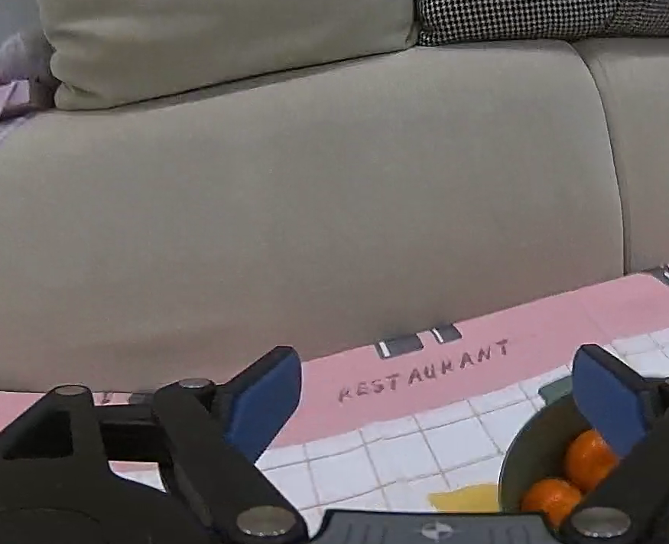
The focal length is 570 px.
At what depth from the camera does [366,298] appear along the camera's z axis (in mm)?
572

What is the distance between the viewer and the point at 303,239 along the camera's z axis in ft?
1.833

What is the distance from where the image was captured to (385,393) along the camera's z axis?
0.505 m

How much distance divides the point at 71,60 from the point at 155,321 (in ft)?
0.961

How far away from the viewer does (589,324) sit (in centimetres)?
52.4

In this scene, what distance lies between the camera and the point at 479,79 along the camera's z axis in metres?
0.572

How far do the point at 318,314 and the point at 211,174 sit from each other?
17.3 centimetres

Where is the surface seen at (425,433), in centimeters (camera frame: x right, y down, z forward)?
(7.1, 13.3, 45.2)

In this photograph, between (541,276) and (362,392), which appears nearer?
(362,392)

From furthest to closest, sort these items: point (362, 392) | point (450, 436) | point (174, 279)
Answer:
point (174, 279) > point (362, 392) > point (450, 436)

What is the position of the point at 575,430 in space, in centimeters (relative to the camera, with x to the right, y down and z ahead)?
(16.1, 11.2, 35.7)

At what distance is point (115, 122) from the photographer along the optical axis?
556 millimetres

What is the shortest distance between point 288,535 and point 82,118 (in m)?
0.601

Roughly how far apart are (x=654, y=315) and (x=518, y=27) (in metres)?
0.358

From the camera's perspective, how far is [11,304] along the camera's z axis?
0.544 m

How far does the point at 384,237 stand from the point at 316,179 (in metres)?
0.089

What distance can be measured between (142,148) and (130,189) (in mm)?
43

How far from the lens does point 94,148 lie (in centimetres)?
54.6

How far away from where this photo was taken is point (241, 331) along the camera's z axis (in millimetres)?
567

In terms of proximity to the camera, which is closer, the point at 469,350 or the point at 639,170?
the point at 469,350

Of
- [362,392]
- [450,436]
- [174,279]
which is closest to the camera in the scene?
[450,436]

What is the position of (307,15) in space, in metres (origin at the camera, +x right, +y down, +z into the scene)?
(-0.035, -0.265, 0.556)

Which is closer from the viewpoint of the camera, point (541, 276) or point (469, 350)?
point (469, 350)
